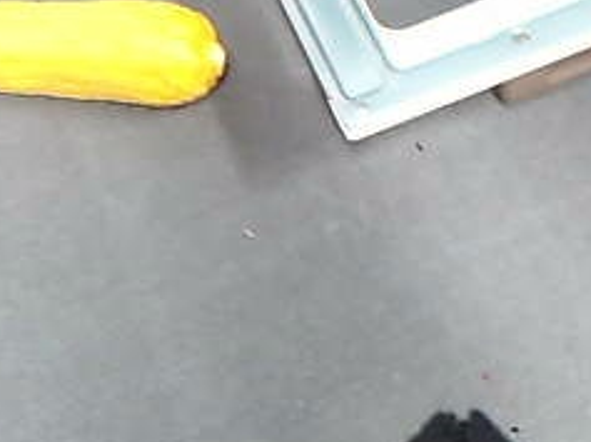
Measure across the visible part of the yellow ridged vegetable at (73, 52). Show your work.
Physical size ≈ 4.1 cm
Edge pixels: (73, 1), (73, 96)
Size in pixels = 96 − 1 = 95 px
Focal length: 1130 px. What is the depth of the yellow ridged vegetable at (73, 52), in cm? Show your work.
Distance from the camera = focal length × physical size ÷ size in pixels = 1130 × 4.1 ÷ 95 = 48.8 cm
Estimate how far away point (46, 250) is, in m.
0.492
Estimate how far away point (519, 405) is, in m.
0.457
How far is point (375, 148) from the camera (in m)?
0.511
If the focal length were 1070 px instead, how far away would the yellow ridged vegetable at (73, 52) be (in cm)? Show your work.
Distance from the camera = focal length × physical size ÷ size in pixels = 1070 × 4.1 ÷ 95 = 46.2 cm
